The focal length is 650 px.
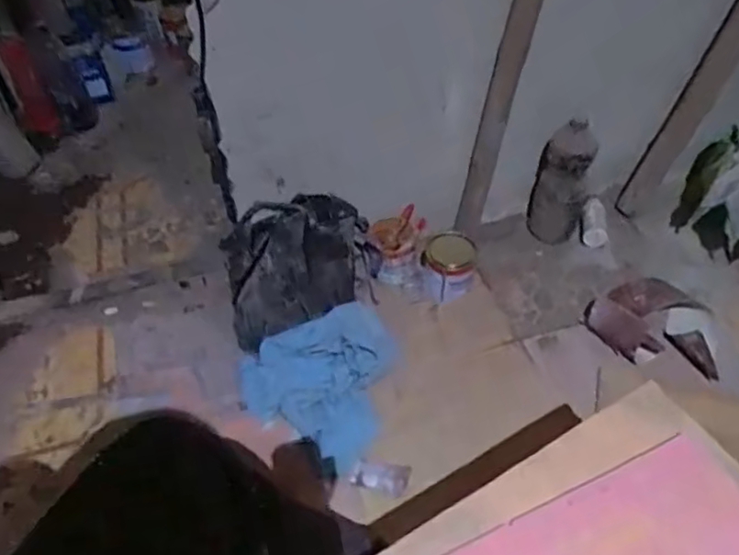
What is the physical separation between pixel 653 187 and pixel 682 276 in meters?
0.227

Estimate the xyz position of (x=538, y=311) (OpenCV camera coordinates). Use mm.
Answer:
(368, 73, 1430)

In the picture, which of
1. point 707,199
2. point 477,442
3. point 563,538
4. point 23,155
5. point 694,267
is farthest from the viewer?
point 23,155

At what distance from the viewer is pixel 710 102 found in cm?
143.9

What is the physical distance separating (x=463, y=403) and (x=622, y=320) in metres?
0.364

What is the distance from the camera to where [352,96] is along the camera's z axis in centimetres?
135.5

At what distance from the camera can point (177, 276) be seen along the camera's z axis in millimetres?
1410

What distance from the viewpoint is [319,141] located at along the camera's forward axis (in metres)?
1.413

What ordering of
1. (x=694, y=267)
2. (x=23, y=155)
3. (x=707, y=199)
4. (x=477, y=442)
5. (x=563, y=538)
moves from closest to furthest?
(x=563, y=538) < (x=477, y=442) < (x=707, y=199) < (x=694, y=267) < (x=23, y=155)

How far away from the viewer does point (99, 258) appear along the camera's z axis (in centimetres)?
154.2

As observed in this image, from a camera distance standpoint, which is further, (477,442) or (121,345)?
(121,345)

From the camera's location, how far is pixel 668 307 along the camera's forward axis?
4.388 feet

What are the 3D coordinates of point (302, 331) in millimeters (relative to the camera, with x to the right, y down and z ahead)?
(-128, 101, 1235)

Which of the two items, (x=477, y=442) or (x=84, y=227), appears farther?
(x=84, y=227)

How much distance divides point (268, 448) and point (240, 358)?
0.212 metres

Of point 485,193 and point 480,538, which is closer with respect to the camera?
point 480,538

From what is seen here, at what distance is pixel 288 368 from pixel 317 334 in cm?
8.4

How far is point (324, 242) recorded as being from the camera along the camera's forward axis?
46.48 inches

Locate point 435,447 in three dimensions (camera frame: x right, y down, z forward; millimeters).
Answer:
(116, 299, 1155)

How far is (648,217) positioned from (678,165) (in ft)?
0.453

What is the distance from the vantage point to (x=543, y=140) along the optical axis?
1.436 metres

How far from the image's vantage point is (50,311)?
1359 mm

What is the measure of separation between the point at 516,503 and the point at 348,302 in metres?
0.626
